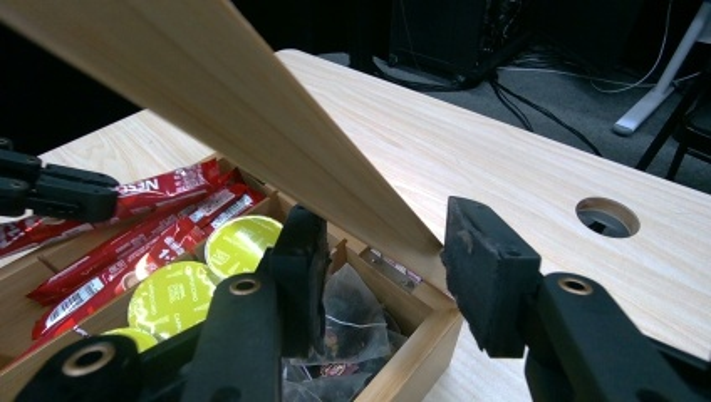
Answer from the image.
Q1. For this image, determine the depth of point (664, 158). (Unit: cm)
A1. I'd estimate 132.5 cm.

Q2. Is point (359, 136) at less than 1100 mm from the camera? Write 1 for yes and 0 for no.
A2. 1

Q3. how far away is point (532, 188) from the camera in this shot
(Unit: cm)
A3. Its depth is about 35.7 cm.

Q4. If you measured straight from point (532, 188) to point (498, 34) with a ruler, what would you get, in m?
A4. I get 1.685 m.

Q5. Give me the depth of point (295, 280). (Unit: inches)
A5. It's roughly 2.8 in from the lens.

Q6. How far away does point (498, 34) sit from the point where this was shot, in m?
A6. 1.751 m from the camera.

